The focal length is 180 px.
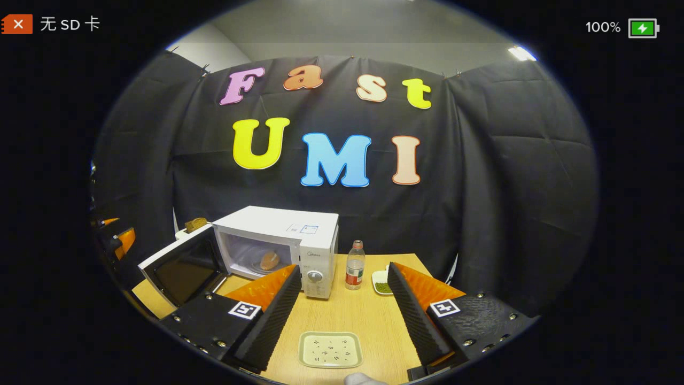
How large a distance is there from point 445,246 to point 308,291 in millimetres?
910

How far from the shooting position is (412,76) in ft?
2.605

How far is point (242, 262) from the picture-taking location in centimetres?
50.8

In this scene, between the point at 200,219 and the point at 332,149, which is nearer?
the point at 200,219

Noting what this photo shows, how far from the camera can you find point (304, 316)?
367 mm

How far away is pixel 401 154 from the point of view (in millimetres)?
866

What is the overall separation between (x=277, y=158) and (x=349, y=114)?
45.3cm

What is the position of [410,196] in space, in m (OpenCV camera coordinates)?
(0.374, 0.004, 0.896)

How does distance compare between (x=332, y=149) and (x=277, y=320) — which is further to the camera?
(x=332, y=149)

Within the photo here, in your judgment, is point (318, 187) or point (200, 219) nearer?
point (200, 219)

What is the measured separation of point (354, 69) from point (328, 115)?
1.368 ft

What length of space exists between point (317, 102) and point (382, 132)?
1.304ft

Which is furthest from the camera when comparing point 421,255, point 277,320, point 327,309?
point 421,255

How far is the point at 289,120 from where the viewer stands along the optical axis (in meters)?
0.787

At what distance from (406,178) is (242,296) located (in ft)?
3.024

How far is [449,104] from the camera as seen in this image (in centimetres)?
80.3

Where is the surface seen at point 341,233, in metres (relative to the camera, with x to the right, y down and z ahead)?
(-0.009, 0.228, 0.900)

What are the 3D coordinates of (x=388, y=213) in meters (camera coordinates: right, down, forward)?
(0.245, 0.109, 0.901)

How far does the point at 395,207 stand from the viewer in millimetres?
899

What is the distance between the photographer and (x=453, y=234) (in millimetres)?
891

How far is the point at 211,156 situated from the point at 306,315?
1004mm

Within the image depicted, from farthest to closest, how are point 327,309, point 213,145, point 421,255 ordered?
point 421,255, point 213,145, point 327,309

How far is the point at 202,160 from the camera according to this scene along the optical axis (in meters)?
0.753
